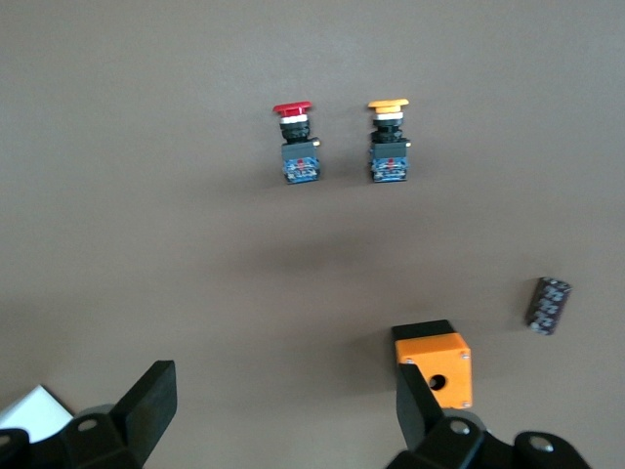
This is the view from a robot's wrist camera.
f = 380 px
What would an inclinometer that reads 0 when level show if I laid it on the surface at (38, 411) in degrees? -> 89 degrees
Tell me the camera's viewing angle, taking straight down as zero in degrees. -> 17 degrees
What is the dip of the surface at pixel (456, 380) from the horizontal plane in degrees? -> 1 degree
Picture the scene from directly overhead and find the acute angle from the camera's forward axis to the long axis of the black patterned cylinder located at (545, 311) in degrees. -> 12 degrees
